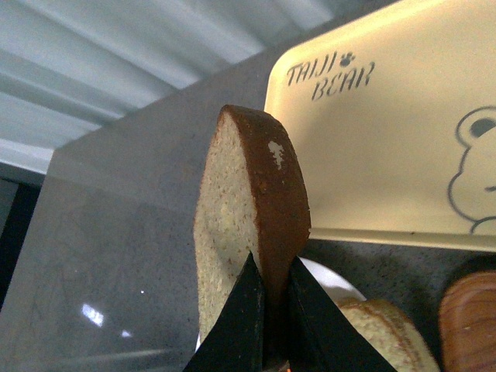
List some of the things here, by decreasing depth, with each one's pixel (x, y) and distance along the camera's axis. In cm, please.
1. yellow tray: [388, 115], 26.3 cm
2. white plate: [338, 288], 22.5 cm

